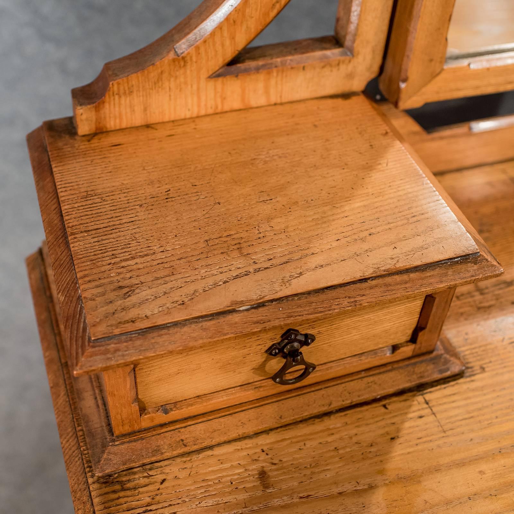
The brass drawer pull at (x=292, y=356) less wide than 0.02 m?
No
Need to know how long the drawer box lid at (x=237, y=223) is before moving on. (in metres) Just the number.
0.260
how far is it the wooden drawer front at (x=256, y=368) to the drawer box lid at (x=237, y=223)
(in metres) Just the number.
0.100
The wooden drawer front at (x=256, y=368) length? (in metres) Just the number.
0.194
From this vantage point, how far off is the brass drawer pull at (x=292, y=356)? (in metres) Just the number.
0.667
